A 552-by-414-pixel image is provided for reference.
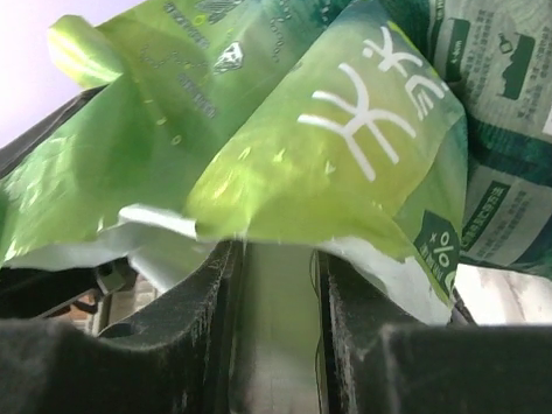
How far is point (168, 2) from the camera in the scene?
0.626 feet

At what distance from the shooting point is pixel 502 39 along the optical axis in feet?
0.479

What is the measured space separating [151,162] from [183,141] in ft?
0.047

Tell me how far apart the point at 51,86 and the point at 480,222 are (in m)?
0.628

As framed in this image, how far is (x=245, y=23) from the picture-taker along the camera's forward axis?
17.0cm

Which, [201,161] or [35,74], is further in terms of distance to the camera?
[35,74]

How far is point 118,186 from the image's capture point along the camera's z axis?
143mm

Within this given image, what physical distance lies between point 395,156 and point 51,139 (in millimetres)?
107

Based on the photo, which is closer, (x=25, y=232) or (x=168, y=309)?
(x=168, y=309)

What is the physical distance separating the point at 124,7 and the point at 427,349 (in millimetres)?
640

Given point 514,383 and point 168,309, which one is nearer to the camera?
point 514,383

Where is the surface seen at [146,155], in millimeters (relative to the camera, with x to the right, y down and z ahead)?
(-43, -17, 155)

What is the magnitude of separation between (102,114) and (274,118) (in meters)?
0.065

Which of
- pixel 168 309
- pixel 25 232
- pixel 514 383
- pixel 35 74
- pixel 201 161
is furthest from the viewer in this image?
pixel 35 74

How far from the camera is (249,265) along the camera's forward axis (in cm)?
12.3

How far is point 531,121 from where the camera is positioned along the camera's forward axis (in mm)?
148

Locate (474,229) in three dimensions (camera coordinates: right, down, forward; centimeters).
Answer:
(7.5, 0.8, 17.0)

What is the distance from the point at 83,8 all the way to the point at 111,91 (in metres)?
0.504

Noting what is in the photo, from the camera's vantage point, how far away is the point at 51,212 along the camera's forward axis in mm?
133

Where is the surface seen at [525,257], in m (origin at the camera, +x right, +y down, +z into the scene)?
(0.099, 0.020, 0.176)

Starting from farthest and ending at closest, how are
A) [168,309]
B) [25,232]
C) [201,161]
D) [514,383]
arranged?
1. [201,161]
2. [25,232]
3. [168,309]
4. [514,383]

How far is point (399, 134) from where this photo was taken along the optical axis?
11.9 cm

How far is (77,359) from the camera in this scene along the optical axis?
4.0cm
